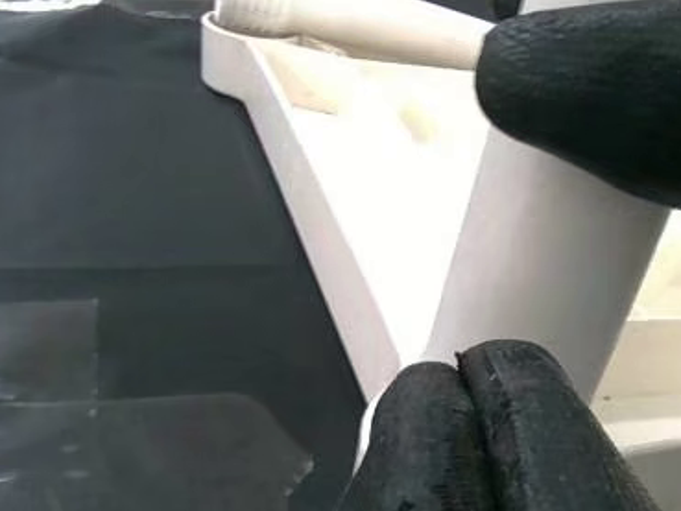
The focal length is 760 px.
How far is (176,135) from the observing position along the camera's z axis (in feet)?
1.301

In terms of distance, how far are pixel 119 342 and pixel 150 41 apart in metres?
0.286

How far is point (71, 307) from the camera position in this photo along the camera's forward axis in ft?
0.890

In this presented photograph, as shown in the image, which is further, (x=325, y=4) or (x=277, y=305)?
(x=325, y=4)

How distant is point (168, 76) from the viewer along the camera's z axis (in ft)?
1.489

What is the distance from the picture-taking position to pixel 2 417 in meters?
0.226

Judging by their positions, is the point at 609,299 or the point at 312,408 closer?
the point at 609,299

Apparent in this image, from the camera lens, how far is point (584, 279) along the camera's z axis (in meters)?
0.130

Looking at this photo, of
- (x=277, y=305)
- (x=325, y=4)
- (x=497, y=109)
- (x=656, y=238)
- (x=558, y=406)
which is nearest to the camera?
(x=558, y=406)

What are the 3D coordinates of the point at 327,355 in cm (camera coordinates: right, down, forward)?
(-0.4, 3.6, 27.3)

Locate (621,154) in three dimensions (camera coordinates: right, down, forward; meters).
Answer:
(0.036, -0.013, 0.095)

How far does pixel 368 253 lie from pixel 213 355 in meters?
0.065

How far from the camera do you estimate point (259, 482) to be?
21.9cm

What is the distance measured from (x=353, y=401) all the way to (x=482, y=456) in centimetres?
19.0

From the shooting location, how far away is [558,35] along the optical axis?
9.4 cm

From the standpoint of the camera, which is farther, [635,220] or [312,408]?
[312,408]

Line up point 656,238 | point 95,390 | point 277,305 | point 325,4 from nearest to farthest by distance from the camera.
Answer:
point 656,238, point 95,390, point 277,305, point 325,4

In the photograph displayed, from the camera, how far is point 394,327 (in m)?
0.219

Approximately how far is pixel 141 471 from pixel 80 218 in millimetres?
136

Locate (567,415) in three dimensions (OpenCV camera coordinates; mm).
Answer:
(21, 15, 67)

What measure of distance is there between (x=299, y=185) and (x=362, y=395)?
104 millimetres

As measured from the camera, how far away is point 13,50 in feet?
1.462

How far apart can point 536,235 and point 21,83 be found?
35.8 cm
